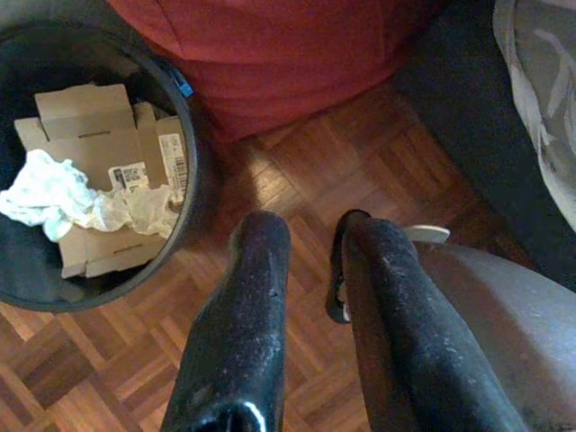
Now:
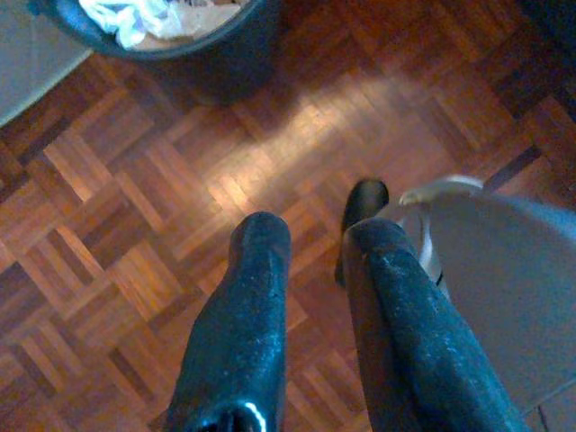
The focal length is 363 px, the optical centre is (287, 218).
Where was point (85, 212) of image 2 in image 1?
[27, 351]
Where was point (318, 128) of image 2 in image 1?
hidden
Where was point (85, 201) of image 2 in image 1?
[26, 340]
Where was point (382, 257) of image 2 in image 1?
on the gripper
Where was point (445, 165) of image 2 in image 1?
hidden
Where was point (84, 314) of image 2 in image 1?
out of view
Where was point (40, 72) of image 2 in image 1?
out of view
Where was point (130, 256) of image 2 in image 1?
[71, 396]
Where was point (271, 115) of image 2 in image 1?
[212, 263]
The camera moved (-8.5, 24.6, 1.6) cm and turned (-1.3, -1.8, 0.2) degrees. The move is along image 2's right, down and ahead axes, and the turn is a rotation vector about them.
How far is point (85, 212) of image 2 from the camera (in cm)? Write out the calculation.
In image 1: (27, 351)
Lens distortion: small
With the camera's turn undone = (27, 351) rotated by (1.3, 1.8, -0.2) degrees = (46, 340)
Shift in y = 340 - 212 = 128 px
Pixels from centre = 340 - 218 = 122 px
Depth = (focal length * move down - pixels from centre * move ahead) / shift = (363 * 24.6 - 122 * 1.6) / 128 = (8929.8 - 195.2) / 128 = 8734.6 / 128 = 68.2 cm
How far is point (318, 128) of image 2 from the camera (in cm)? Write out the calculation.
In image 1: hidden, so can't triangulate
Estimated depth: about 62.7 cm
